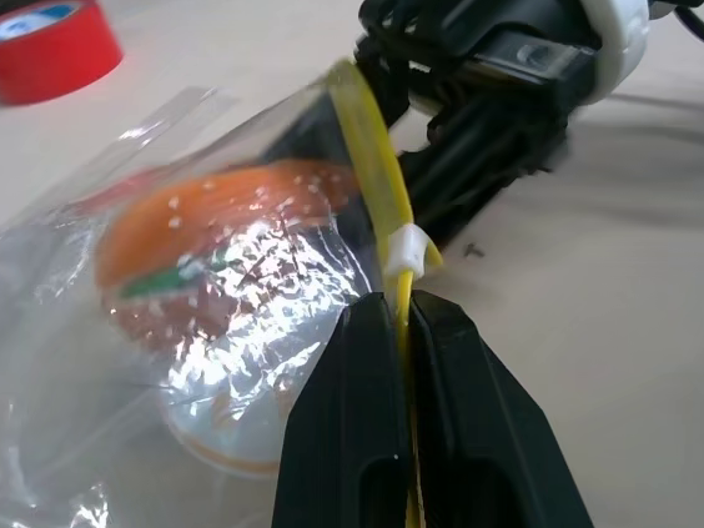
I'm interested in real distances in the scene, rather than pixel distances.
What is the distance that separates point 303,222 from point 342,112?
0.031 m

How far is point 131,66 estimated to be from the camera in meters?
0.384

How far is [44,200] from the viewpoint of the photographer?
248 millimetres

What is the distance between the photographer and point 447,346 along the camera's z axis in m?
0.072

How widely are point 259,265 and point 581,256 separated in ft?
0.331

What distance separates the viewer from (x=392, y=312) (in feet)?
0.290

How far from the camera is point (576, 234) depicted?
163 mm

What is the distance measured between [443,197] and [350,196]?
0.077 ft

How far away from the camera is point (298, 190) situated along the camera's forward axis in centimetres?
13.3

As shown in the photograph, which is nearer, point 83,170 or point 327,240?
point 327,240

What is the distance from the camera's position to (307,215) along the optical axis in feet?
0.426

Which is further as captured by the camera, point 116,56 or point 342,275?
point 116,56

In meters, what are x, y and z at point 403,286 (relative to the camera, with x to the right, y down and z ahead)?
(0.010, 0.004, 0.091)

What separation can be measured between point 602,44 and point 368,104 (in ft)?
0.191

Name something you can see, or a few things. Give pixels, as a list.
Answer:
- clear plastic bag (97,376)

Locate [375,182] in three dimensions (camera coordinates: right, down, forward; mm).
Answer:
(5, -18, 113)

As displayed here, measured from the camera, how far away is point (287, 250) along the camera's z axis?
0.417ft

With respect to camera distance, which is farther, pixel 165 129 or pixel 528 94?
pixel 165 129
